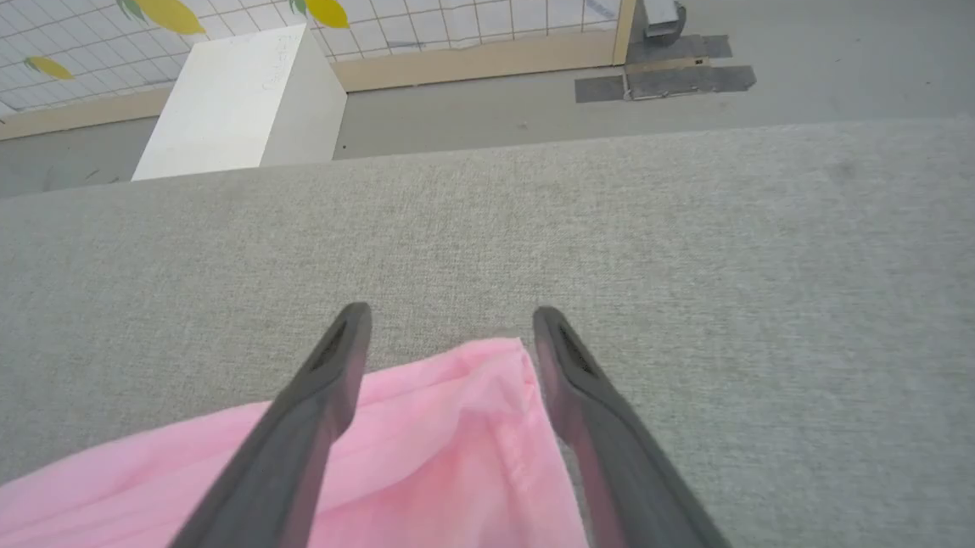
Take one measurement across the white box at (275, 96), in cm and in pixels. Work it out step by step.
Real size ≈ 28.6 cm
Edge pixels: (164, 107), (343, 90)
Apparent size = √((343 − 164)² + (107 − 90)²) = 180 px
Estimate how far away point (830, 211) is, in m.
0.16
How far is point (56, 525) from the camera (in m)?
0.14
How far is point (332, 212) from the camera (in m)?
0.21
